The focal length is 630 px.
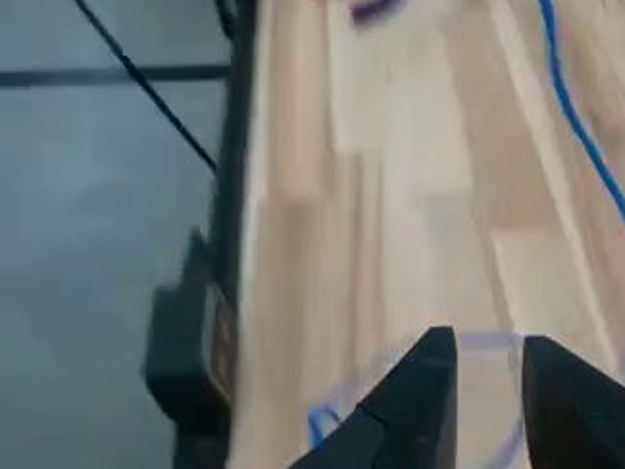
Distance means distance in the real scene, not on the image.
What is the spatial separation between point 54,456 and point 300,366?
3.027 ft

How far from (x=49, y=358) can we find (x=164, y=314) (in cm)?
103.0

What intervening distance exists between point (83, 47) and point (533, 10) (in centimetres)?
155.7

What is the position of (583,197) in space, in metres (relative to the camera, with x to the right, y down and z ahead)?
(0.165, -0.023, 0.358)

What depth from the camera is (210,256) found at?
1.176 feet

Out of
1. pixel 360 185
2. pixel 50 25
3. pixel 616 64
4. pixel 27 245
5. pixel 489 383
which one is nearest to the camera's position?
pixel 489 383

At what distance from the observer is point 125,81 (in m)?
1.699

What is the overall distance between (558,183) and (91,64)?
5.272 ft

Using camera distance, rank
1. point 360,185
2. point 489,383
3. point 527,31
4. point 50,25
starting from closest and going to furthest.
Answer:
1. point 489,383
2. point 360,185
3. point 527,31
4. point 50,25

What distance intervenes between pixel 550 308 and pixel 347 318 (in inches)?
4.23

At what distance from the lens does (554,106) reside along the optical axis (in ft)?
1.352

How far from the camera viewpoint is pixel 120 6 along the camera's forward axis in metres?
1.920

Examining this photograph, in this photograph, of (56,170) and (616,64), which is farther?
(56,170)

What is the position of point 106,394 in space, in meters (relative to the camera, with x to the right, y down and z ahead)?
(-0.343, 0.276, 1.144)

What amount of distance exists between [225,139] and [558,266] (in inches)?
8.84

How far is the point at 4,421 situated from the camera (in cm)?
113.8

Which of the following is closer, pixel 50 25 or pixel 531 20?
pixel 531 20

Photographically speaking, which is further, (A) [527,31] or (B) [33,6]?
(B) [33,6]

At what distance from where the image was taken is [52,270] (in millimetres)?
1333

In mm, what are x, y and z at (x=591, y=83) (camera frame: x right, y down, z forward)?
(201, -110, 423)

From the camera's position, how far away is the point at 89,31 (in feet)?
6.060

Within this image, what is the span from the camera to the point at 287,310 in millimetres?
331

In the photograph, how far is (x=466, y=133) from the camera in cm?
40.3
